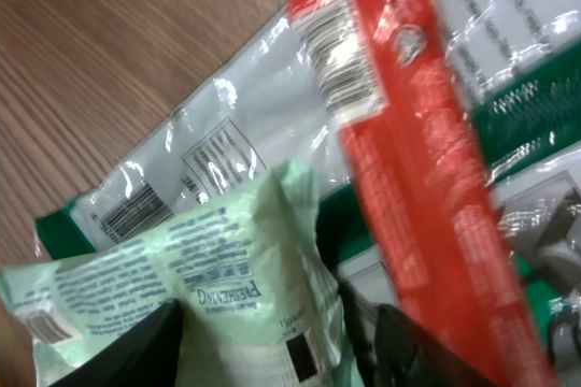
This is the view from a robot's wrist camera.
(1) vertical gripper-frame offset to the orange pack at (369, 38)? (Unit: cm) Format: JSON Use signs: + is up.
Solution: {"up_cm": 7.0}
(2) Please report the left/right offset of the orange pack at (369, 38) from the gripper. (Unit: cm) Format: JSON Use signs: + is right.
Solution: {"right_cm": 2.2}
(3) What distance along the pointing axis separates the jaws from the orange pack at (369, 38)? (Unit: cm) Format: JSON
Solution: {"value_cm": 2.0}
